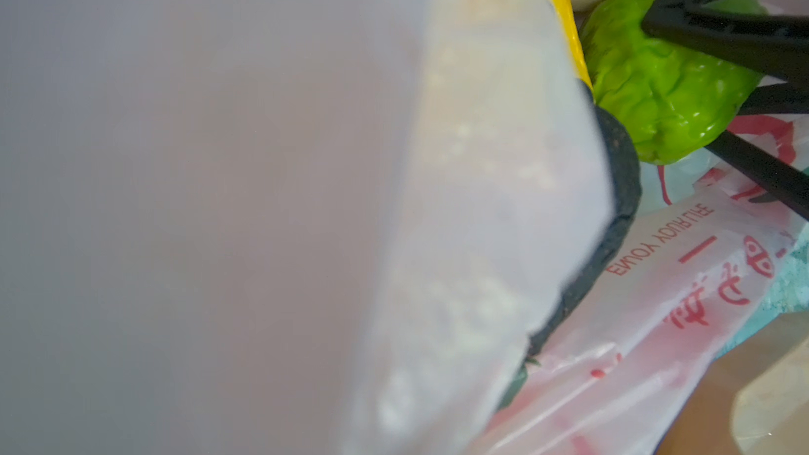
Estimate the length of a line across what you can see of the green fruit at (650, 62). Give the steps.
Physical span ≈ 6.8 cm
Edges: (598, 6), (718, 135)
Apparent span = √((718 − 598)² + (135 − 6)²) = 176 px
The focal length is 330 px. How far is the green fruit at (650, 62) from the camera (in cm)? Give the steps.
Distance from the camera = focal length × physical span ÷ apparent span = 330 × 6.8 ÷ 176 = 12.8 cm
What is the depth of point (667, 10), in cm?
12.4
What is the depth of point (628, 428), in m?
0.092
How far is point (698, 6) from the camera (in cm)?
11.9
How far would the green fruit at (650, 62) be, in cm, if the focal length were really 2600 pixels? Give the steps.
Distance from the camera = focal length × physical span ÷ apparent span = 2600 × 6.8 ÷ 176 = 100.5 cm
